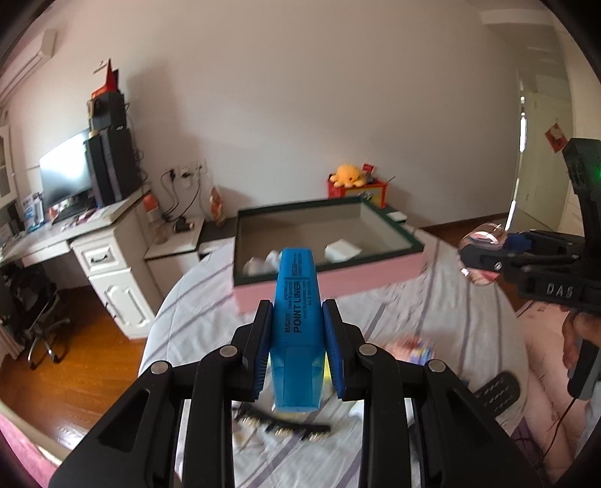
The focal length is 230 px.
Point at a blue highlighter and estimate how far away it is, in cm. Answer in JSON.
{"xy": [297, 351], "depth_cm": 9.1}
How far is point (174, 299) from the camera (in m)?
0.321
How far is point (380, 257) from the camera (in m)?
0.299
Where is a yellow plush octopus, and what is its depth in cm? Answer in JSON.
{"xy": [347, 176], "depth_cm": 124.9}
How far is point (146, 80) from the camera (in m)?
0.859
